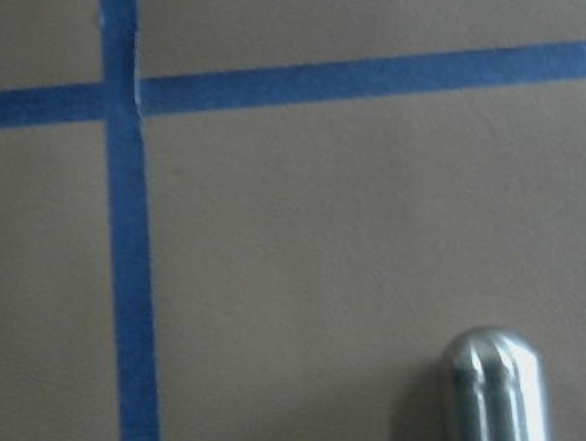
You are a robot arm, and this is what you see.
Work out how far the point at (345, 233) is from the camera's viewpoint.
a: 112 millimeters
b: 185 millimeters
c: 508 millimeters
d: 307 millimeters

b: 185 millimeters

The point at (231, 32) is how far from the camera?
a: 118 millimeters
b: 322 millimeters
c: 72 millimeters
d: 195 millimeters

d: 195 millimeters

Tell me the distance from the viewpoint to the point at (561, 374).
a: 334 millimeters
b: 639 millimeters
c: 174 millimeters

c: 174 millimeters

From where this photo was taken, how far away is the point at (37, 222)?
a: 195 millimeters
b: 92 millimeters

a: 195 millimeters

Say how far the point at (420, 180) is from the point at (345, 233).
a: 10 millimeters
b: 23 millimeters

b: 23 millimeters

Find the distance between the point at (37, 222) and the point at (221, 8).
a: 35 millimeters
b: 71 millimeters
c: 143 millimeters

b: 71 millimeters

Find the distance between the point at (221, 8) and the camera.
a: 93 millimeters
b: 196 millimeters

b: 196 millimeters

